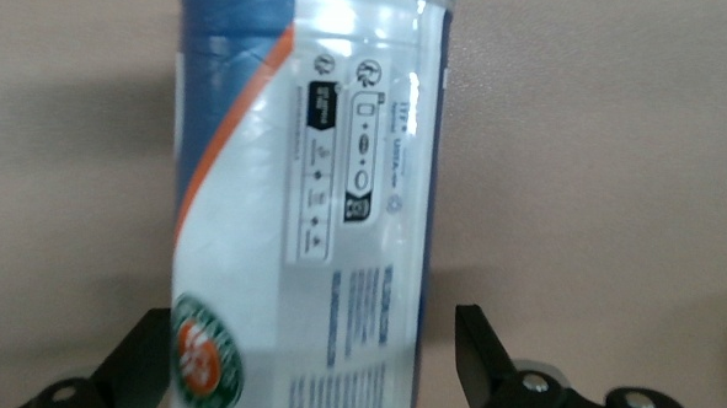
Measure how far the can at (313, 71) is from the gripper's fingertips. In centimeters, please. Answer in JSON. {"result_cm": 9.7}
